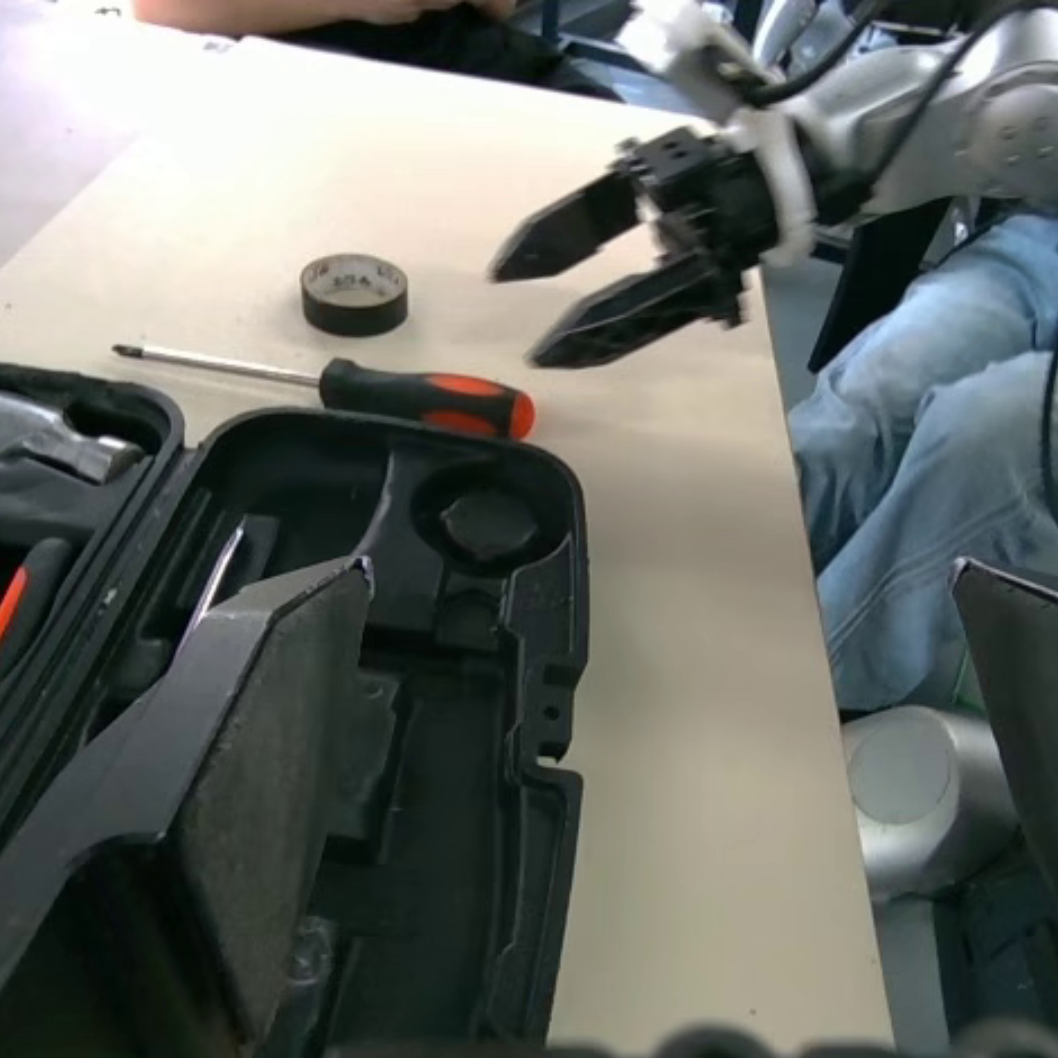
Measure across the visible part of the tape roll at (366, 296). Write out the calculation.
Actual size ≈ 4.9 cm
Opposite edges: (302, 296), (406, 296)
Size in the image = 406 - 302 = 104 px
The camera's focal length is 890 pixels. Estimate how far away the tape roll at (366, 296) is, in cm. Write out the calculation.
Distance from the camera = focal length * actual size / size in the image = 890 * 4.9 / 104 = 41.9 cm
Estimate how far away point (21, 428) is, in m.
0.31
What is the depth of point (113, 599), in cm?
26.1
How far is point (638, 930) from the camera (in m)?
0.24
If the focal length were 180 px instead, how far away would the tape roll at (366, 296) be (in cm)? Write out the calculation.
Distance from the camera = focal length * actual size / size in the image = 180 * 4.9 / 104 = 8.5 cm
